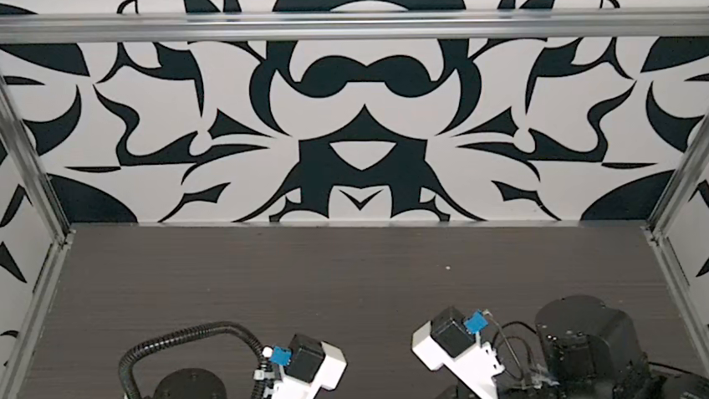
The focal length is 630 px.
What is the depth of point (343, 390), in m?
0.544
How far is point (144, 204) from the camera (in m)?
1.241
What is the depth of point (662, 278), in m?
1.182
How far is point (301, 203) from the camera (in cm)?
123.8
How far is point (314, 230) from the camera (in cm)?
124.2
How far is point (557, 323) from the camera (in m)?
0.494
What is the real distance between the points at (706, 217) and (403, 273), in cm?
54.8
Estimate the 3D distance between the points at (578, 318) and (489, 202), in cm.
78.2
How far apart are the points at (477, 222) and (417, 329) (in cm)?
76.3
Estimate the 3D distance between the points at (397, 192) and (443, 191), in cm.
8.9
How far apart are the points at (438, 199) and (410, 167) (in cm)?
10.1
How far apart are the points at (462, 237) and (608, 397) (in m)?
0.800
